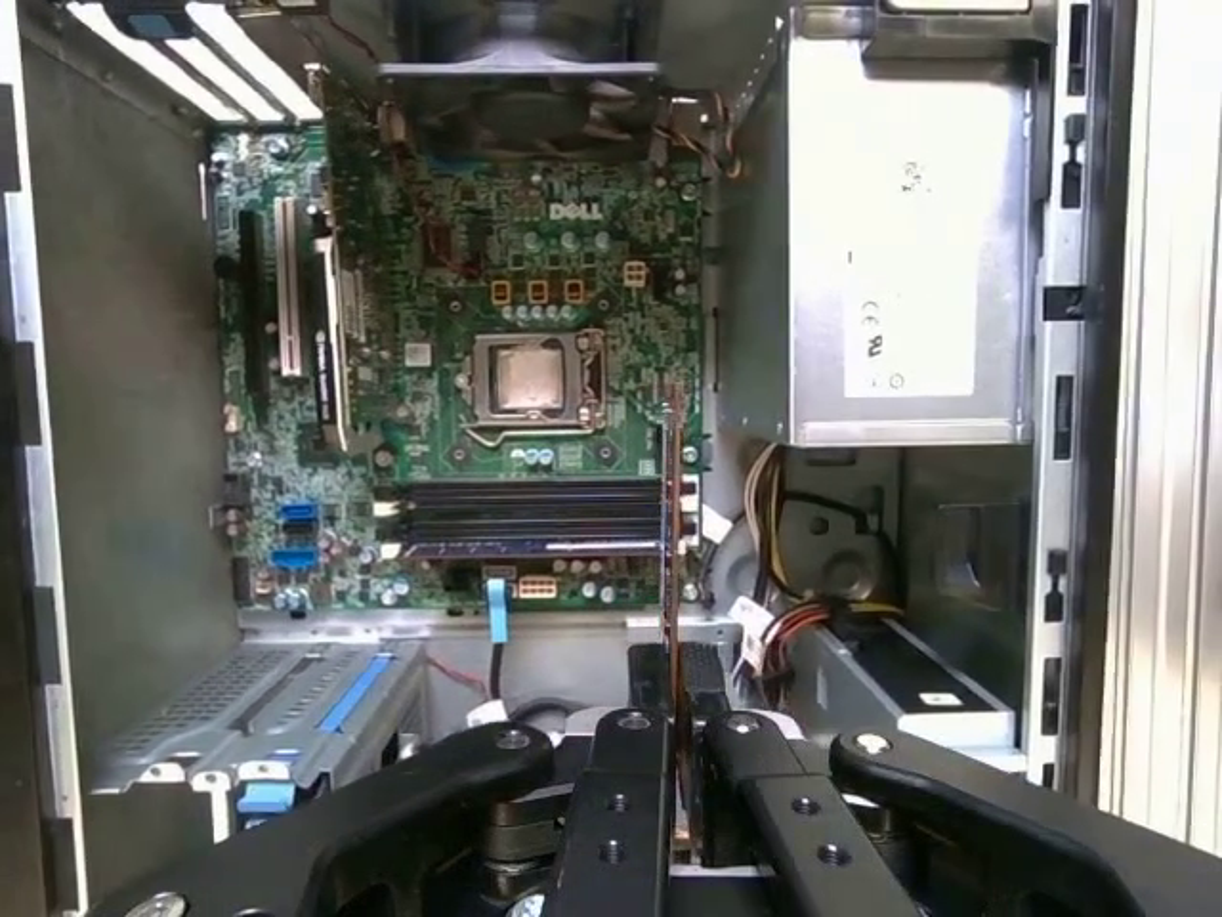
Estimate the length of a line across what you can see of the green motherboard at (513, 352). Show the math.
True size ≈ 24.4 cm
Opposite edges: (222, 356), (701, 350)
Apparent size = √((701 - 222)² + (356 - 350)²) = 479 px
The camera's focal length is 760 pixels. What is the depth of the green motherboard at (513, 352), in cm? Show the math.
Distance from the camera = focal length × true size / apparent size = 760 × 24.4 / 479 = 38.7 cm
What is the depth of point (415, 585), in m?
0.395
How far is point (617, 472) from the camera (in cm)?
39.2
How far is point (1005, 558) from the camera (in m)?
0.252
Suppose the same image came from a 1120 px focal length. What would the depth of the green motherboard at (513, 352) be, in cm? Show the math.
Distance from the camera = focal length × true size / apparent size = 1120 × 24.4 / 479 = 57.1 cm
